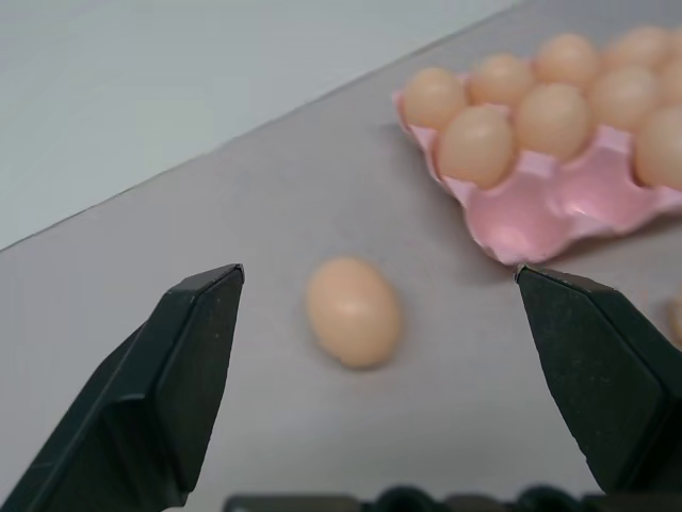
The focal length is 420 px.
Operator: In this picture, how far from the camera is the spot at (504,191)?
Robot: About 21 centimeters.
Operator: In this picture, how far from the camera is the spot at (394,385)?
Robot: About 17 centimeters.
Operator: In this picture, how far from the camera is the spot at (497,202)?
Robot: About 20 centimeters.
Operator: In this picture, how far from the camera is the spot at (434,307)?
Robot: About 19 centimeters.
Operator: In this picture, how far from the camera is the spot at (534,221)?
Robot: About 20 centimeters.
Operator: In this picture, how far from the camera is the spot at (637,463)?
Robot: About 6 centimeters.
